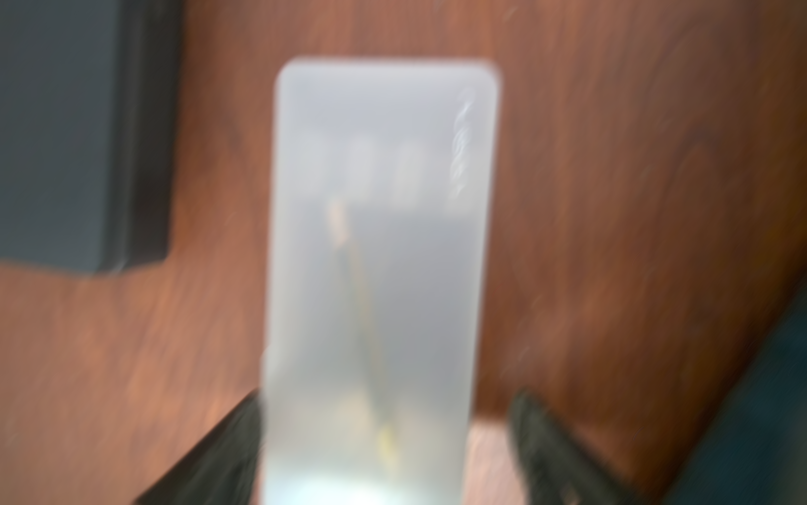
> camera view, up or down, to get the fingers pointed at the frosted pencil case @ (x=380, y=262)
up
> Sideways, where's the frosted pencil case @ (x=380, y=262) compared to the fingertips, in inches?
left: 0.2 in
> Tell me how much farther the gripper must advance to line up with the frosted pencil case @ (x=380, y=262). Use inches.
1.3 in
